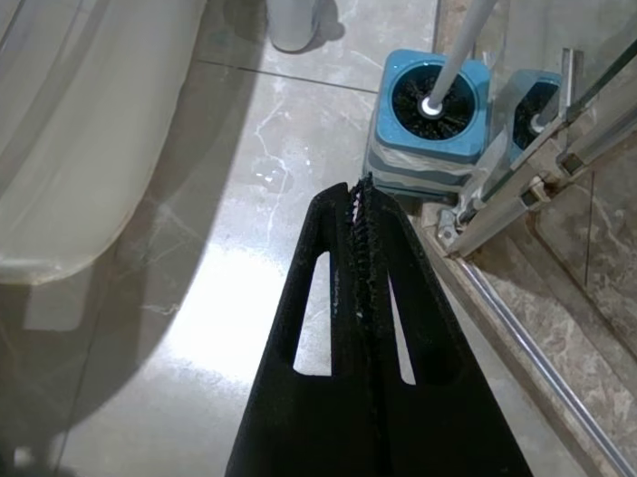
Query: Which one's nearer, point (350, 92) or the toilet bowl at (74, 142)?
Result: toilet bowl at (74, 142)
Query: Is point (314, 166) nearer the camera than point (110, 109), or is it the reverse?
Result: point (110, 109)
Query: What's the range from the camera to point (285, 5), in millimetres? Just the number.
Result: 631
Query: What's the depth of point (119, 302) in this frame, in millimetres? Just the number.
Result: 650
Query: Need to know how much deeper point (438, 133) is than point (16, 179). I need it in millimetres. Just the number.
Result: 155
Query: How far is the toilet bowl at (74, 142) from point (16, 179), in millimetres? Just the number.
Result: 102
Query: Estimate the true distance between point (438, 133) and point (314, 166). I need it in millimetres. Just the number.
Result: 192
